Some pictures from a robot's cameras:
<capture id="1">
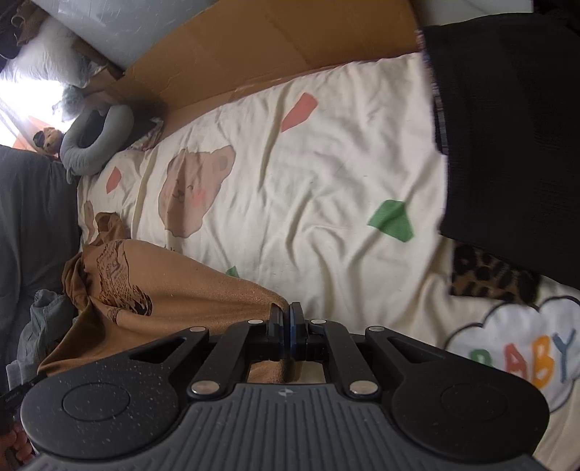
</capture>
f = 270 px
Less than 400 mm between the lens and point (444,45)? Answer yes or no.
yes

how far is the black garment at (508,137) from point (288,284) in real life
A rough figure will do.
272 mm

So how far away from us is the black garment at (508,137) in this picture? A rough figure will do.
148 mm

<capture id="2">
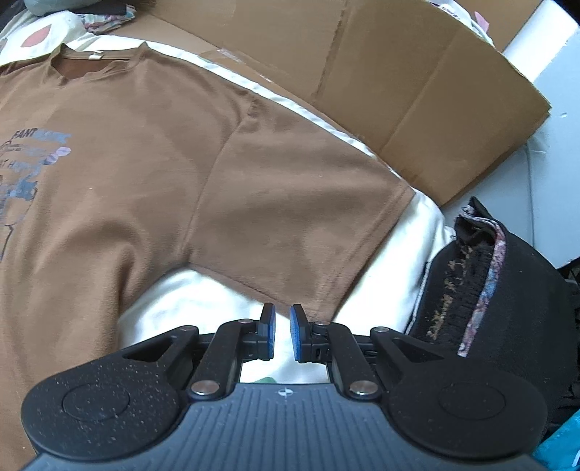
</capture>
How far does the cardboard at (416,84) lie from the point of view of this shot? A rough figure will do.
224 mm

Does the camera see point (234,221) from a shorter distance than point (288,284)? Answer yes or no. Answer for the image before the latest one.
no

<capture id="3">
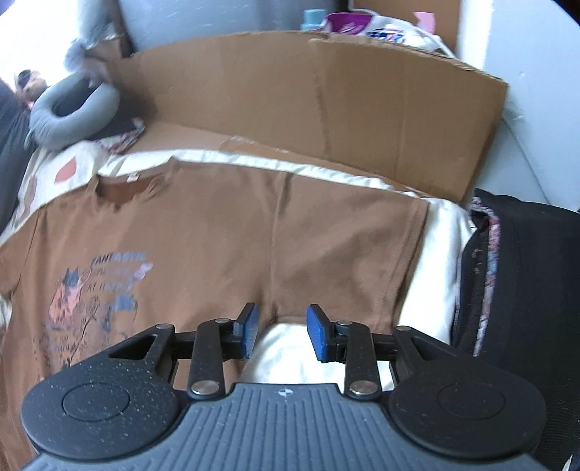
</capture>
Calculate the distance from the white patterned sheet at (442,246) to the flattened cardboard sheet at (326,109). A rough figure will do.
245 mm

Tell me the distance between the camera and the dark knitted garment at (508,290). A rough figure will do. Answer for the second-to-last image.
129 mm

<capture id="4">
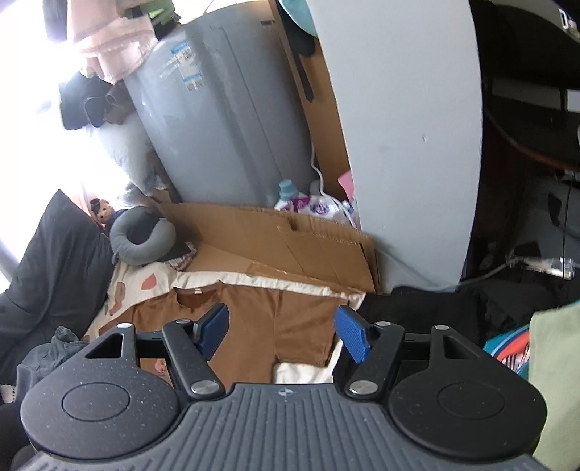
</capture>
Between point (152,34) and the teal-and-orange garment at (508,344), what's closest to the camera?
the teal-and-orange garment at (508,344)

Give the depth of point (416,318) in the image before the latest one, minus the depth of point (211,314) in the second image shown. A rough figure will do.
64 mm

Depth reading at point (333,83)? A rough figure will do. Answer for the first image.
378 mm

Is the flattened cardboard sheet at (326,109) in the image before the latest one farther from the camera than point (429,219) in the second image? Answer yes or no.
yes

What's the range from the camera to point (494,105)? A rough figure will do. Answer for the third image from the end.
173 mm

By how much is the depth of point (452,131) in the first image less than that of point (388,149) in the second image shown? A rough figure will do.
144 mm

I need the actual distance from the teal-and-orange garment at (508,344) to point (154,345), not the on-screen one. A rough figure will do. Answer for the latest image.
465 mm

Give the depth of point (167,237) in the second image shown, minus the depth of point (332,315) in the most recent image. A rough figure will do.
-457 mm

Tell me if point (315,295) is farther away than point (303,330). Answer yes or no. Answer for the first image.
yes

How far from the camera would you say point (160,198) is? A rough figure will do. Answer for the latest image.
1004 mm

